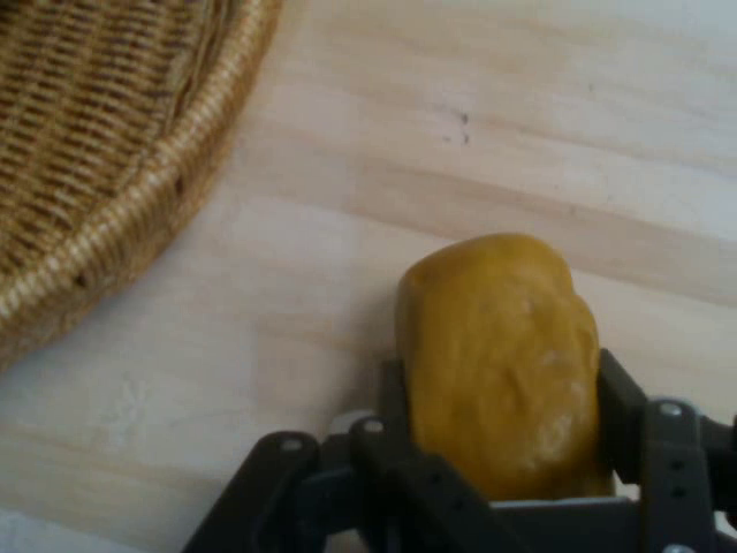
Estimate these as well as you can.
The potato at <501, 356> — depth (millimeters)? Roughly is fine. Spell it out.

One hundred fifty-two millimetres.

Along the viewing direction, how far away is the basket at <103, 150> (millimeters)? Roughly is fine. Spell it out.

Two hundred seventeen millimetres.

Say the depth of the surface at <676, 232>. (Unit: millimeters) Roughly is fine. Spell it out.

Two hundred twenty-six millimetres.

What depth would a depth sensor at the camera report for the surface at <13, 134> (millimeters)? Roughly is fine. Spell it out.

Two hundred twenty millimetres.

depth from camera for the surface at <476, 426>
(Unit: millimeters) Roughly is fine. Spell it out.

One hundred forty-seven millimetres.

